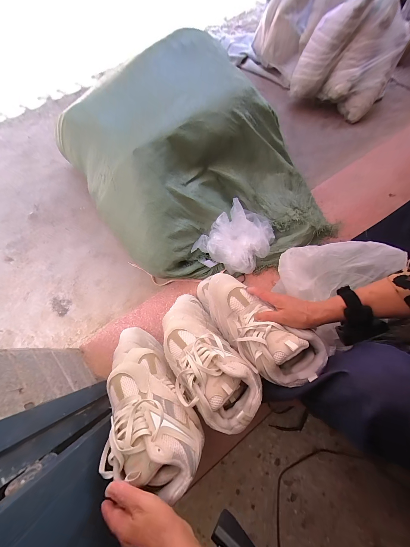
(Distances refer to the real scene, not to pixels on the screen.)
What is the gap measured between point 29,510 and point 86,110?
873 mm

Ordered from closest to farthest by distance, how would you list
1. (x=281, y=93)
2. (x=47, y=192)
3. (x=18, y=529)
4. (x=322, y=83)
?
(x=18, y=529)
(x=47, y=192)
(x=322, y=83)
(x=281, y=93)

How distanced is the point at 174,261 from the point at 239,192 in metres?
0.349

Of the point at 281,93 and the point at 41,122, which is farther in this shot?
the point at 281,93

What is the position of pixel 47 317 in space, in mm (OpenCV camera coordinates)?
(-525, 147, 702)

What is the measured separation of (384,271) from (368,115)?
118.1 centimetres

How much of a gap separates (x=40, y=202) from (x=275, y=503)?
129.0 centimetres

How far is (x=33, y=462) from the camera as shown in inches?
11.42

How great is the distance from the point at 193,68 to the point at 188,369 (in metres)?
0.816

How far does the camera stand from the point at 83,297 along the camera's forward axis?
73.1 cm

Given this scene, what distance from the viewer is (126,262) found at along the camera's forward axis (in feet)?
2.530

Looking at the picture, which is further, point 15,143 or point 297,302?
point 15,143

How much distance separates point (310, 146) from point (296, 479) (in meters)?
1.245

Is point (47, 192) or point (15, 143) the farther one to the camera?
point (15, 143)

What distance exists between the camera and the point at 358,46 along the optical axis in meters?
0.943

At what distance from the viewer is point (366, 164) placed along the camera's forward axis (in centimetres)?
98.7

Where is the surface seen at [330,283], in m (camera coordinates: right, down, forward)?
(0.261, 0.021, 0.439)

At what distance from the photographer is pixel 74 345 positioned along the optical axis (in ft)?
2.166

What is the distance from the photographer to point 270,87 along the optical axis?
1284mm

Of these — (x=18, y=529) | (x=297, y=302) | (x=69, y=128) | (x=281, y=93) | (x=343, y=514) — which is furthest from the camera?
(x=281, y=93)

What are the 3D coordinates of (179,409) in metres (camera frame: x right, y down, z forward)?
(-0.045, 0.237, 0.365)

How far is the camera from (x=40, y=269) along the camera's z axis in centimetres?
77.1

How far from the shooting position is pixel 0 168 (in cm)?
95.9
